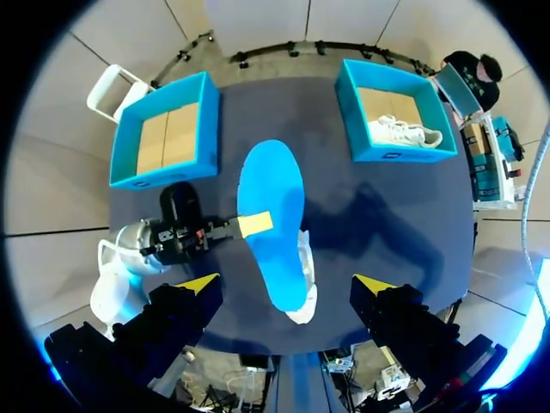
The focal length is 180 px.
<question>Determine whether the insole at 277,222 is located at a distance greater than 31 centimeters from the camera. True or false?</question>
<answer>False.</answer>
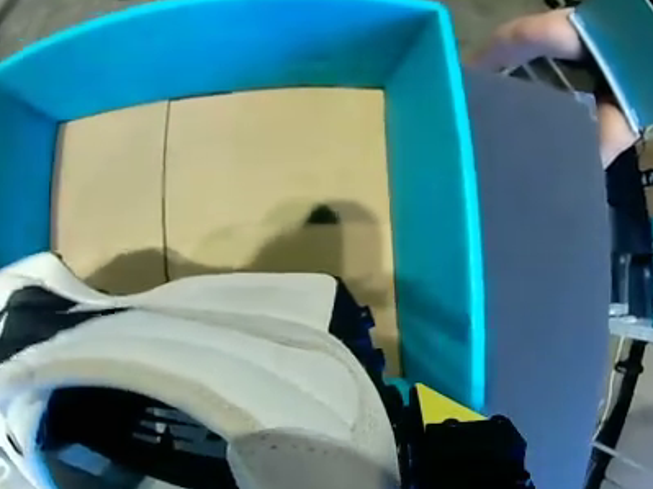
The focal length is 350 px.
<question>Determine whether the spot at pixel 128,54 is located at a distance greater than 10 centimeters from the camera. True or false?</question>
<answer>True.</answer>
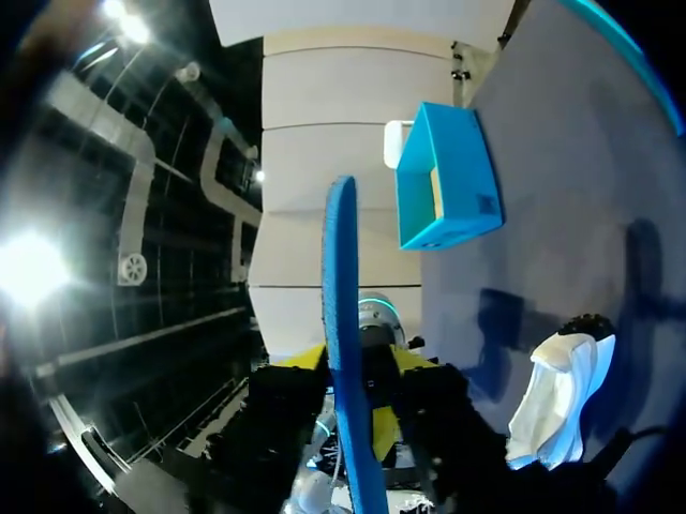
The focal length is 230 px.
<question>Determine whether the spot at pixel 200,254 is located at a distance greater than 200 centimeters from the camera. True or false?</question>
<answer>True.</answer>
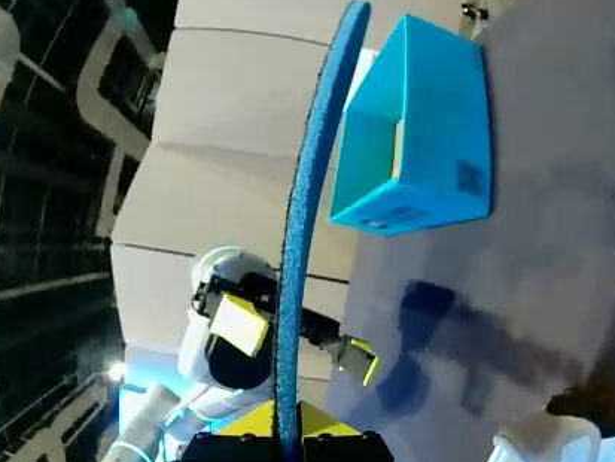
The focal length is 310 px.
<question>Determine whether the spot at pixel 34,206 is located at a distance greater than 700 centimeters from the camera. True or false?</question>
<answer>False.</answer>
